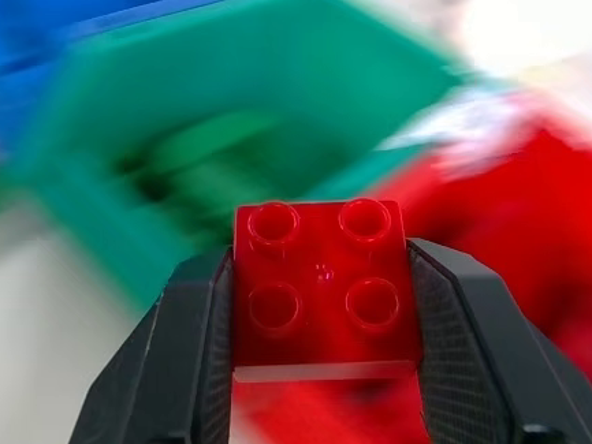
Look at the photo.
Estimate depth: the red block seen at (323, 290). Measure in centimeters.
9.0 cm
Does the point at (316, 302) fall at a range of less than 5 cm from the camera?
no
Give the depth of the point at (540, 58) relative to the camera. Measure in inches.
16.2 in
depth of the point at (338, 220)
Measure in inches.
3.7 in
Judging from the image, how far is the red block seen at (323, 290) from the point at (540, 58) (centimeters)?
39.5 cm
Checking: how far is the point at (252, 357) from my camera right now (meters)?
0.086 m
